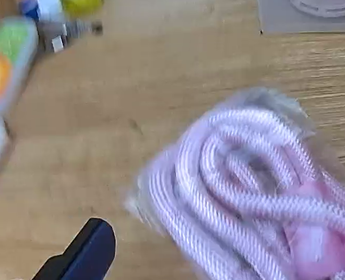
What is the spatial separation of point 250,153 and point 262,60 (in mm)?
92

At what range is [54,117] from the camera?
0.752 feet

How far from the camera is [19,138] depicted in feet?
0.751

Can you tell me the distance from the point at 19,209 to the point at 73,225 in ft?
0.155

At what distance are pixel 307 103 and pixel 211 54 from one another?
3.15 inches

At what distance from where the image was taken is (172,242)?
0.150m

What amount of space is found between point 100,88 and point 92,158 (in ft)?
0.202

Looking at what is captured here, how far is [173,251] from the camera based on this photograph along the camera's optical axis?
0.483 feet

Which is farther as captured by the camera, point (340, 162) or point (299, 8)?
point (299, 8)

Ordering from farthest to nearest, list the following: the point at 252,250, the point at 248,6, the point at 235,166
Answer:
the point at 248,6 > the point at 235,166 > the point at 252,250

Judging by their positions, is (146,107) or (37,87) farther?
(37,87)

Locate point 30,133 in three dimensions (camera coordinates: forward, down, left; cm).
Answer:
(22.8, -0.4, 10.8)

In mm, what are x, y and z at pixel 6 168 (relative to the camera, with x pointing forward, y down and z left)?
(215, 21, 124)

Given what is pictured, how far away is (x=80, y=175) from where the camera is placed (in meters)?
0.191

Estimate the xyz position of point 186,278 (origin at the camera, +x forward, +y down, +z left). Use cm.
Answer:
(13.8, 6.3, -0.4)

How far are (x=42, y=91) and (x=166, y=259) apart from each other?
0.179 meters

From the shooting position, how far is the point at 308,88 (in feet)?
0.588

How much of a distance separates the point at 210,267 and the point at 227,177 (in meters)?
0.038

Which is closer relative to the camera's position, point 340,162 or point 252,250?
point 252,250

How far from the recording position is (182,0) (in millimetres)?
276

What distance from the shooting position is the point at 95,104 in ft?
0.733

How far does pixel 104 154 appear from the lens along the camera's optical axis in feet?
0.637

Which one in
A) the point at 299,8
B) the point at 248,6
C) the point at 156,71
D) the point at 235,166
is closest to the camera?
the point at 235,166
